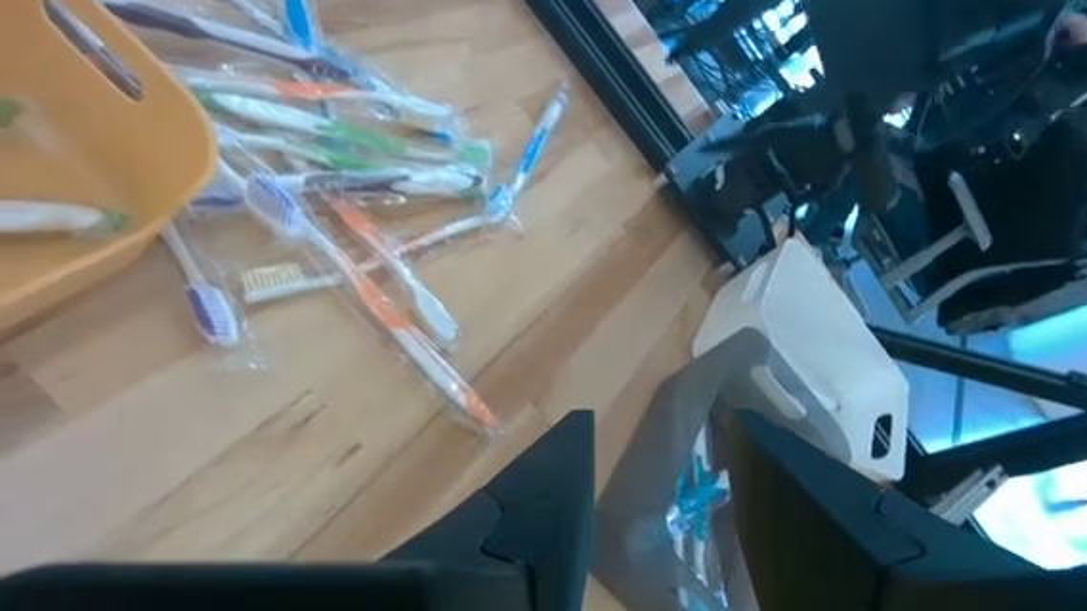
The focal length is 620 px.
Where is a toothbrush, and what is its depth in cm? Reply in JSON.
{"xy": [440, 321], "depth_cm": 36.4}
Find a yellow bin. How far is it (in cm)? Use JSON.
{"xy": [107, 144], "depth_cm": 26.0}
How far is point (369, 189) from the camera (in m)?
0.359
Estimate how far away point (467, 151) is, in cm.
43.2
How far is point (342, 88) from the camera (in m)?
0.376
